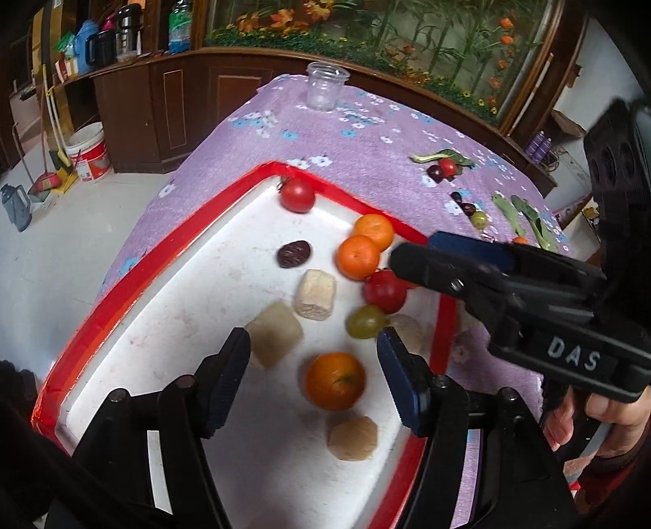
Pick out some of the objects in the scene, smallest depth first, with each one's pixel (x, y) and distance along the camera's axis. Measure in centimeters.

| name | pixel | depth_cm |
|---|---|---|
| beige root vegetable chunk | [355, 439] | 11.2 |
| beige root vegetable chunk | [314, 298] | 15.4 |
| beige root vegetable chunk | [410, 332] | 15.7 |
| green grape | [366, 322] | 15.8 |
| dark red date | [294, 254] | 18.1 |
| red and white tray | [250, 247] | 19.2 |
| red cherry tomato | [297, 195] | 21.2 |
| green grape | [479, 219] | 28.3 |
| red cherry tomato | [447, 166] | 34.3 |
| clear glass jar | [326, 80] | 34.6 |
| green leafy vegetable | [509, 211] | 34.8 |
| green leafy vegetable | [457, 158] | 40.2 |

